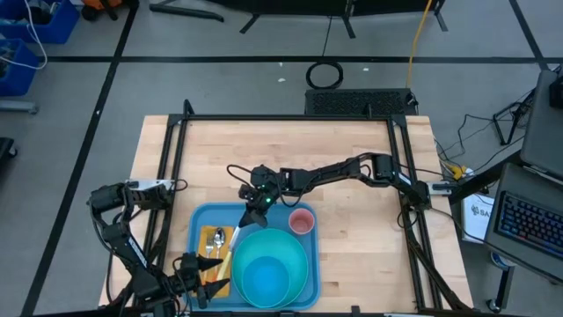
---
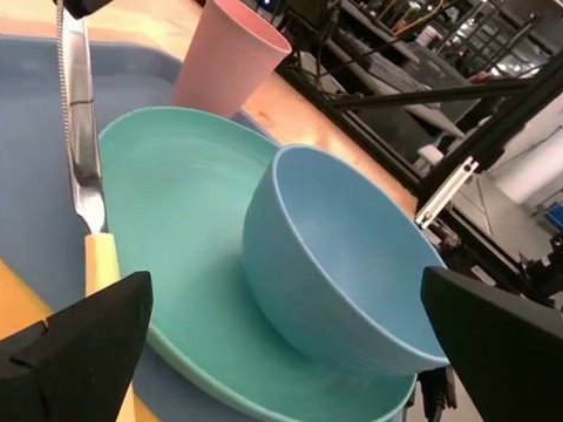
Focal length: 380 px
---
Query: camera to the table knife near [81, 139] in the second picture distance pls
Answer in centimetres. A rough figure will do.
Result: 14
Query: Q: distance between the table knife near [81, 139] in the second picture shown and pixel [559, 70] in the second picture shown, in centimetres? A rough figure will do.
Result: 66
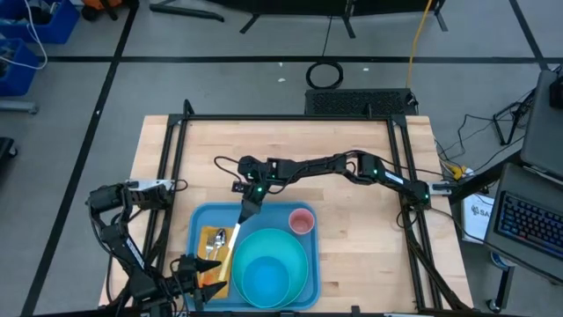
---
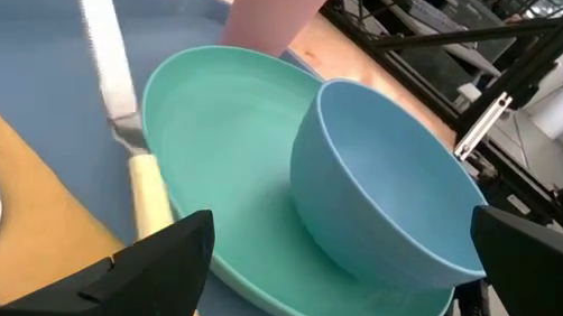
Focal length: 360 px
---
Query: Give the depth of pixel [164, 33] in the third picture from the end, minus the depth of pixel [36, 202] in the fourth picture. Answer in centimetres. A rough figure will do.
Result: 34
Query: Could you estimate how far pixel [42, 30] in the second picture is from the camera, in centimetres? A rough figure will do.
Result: 32
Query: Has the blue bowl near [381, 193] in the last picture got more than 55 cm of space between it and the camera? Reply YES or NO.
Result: NO
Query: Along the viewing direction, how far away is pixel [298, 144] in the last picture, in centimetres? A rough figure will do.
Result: 22
